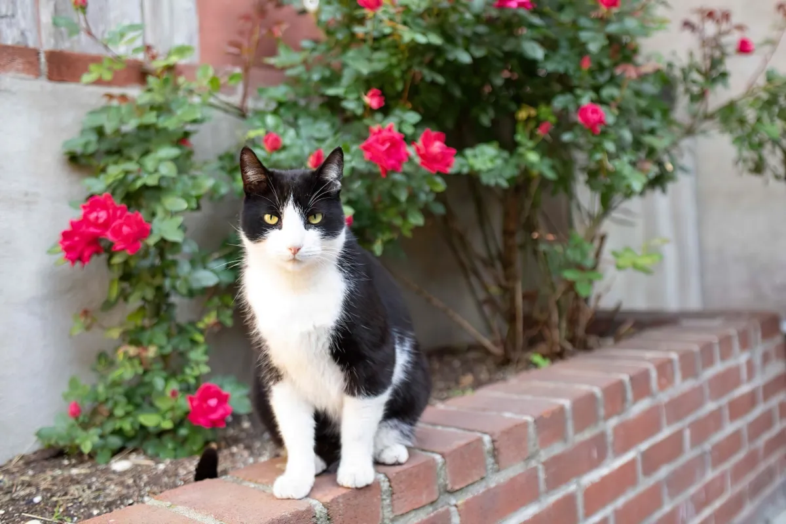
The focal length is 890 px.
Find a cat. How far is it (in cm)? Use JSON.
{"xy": [323, 331], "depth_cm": 95.5}
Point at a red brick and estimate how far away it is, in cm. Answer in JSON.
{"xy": [519, 406], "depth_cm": 127.2}
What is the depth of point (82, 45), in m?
1.315
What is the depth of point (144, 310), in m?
1.286
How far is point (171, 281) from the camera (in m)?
1.263
